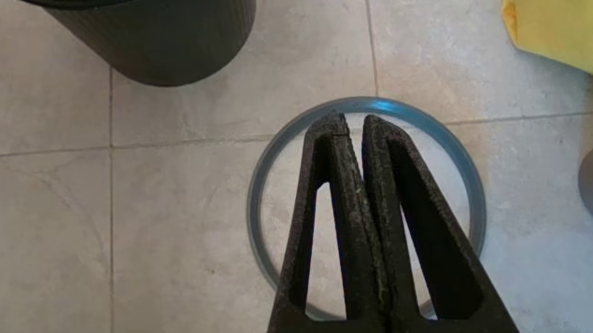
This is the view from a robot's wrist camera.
The distance of the bin at pixel (160, 26) from pixel (258, 98) is about 0.193 m.
Comparing the bin at pixel (160, 26) with pixel (157, 137), the object at greater depth is pixel (157, 137).
The actual distance between pixel (35, 28) and pixel (524, 201) is close to 0.597 m.
The camera sees pixel (161, 323) at a depth of 0.644 m.
Relative to the camera, pixel (35, 28) sits at a depth of 0.711 m.
Given pixel (199, 130) and pixel (84, 25), the farther one from the lens is pixel (199, 130).
